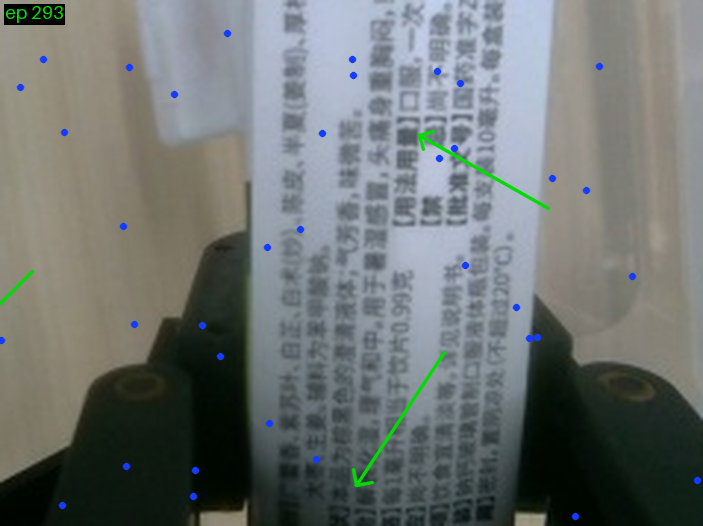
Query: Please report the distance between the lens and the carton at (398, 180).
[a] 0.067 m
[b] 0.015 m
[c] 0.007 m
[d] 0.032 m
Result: a
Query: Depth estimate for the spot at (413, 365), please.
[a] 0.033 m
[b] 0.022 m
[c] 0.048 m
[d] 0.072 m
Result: d
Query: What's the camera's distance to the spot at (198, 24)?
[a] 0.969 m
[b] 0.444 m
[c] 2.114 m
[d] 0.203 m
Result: d
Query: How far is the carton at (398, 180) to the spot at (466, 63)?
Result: 0.014 m
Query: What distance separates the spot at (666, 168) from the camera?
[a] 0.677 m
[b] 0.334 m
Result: b
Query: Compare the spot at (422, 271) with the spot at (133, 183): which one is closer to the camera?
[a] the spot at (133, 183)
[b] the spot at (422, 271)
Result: b
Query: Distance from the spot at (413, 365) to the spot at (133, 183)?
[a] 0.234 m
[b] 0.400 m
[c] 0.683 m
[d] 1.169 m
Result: a
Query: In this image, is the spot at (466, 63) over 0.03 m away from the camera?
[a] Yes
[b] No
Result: a
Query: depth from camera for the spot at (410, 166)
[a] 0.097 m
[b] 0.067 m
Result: b
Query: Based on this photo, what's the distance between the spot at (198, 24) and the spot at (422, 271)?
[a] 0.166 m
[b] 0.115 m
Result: a
